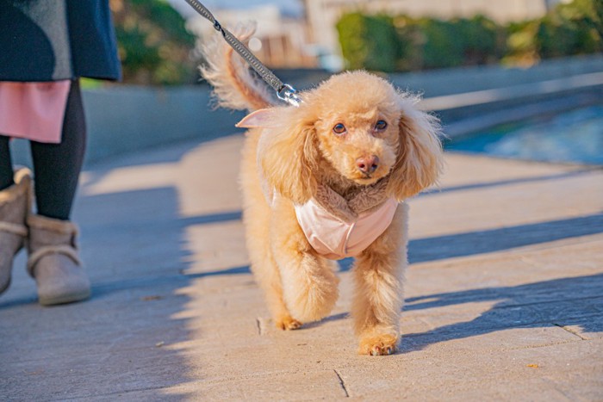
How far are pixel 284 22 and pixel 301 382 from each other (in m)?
46.8

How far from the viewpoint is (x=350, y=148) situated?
2.50 m

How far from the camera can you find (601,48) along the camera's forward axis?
5363mm

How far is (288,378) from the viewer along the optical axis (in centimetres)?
238

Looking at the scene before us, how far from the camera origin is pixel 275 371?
2473 mm

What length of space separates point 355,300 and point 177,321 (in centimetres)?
83

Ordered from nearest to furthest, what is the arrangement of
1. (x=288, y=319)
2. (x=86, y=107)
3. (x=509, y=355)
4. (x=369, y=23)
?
(x=509, y=355), (x=288, y=319), (x=86, y=107), (x=369, y=23)

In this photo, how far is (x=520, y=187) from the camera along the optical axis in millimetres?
6281

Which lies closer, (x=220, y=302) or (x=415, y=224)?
(x=220, y=302)

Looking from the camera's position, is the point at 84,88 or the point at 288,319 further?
the point at 84,88

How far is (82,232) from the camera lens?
246 inches

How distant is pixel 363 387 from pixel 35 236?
212 centimetres

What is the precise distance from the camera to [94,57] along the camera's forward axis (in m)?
3.61

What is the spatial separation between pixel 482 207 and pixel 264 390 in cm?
353

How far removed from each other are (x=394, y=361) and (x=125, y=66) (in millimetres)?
19971

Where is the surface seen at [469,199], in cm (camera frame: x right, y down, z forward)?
(121, -1, 600)

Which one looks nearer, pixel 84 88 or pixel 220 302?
pixel 220 302

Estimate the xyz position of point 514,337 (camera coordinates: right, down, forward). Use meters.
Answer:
(0.65, 0.42, 2.55)

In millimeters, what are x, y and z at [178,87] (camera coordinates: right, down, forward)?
(-3306, -3062, 22438)

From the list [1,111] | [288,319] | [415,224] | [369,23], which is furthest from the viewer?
[369,23]

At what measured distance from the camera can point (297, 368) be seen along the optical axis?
247 cm

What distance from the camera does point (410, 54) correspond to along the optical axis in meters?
26.6

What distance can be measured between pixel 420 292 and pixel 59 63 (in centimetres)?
178
